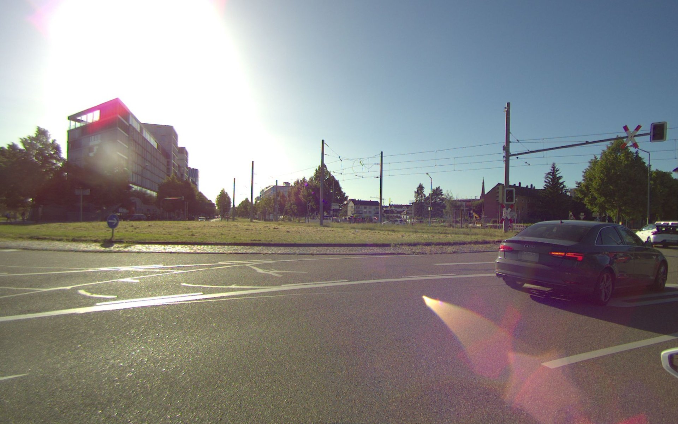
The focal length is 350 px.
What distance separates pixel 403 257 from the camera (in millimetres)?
11213

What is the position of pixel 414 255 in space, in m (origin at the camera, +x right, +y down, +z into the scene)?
(2.44, 1.32, 11.63)

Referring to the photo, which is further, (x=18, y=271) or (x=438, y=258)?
(x=438, y=258)

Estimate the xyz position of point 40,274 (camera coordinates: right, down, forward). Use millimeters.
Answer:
(-6169, 1186, 7121)

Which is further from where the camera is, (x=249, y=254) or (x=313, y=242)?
(x=313, y=242)

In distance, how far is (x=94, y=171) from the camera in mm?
55193

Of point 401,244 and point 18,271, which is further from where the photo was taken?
point 401,244

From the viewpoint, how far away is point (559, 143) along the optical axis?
2131 cm

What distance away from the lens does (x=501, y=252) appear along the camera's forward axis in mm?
6211

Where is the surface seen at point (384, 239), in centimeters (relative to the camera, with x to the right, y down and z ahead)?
(181, 103, 1490)

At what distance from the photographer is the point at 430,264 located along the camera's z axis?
9.58m

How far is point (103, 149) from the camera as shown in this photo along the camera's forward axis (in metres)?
58.5

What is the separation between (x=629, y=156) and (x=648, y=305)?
49.2 metres

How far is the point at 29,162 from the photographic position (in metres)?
47.3

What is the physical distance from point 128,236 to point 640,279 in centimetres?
1593

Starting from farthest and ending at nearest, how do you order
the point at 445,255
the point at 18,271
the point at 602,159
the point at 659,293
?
the point at 602,159 > the point at 445,255 > the point at 18,271 > the point at 659,293

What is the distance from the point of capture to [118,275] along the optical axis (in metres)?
7.31

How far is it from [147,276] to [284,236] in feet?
26.3

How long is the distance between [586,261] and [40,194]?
65.6 meters

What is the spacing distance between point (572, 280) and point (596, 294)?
5.50ft

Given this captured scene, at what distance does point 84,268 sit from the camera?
25.4ft

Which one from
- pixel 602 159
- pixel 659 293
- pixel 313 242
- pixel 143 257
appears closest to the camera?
pixel 659 293

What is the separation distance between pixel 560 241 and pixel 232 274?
6.34 metres
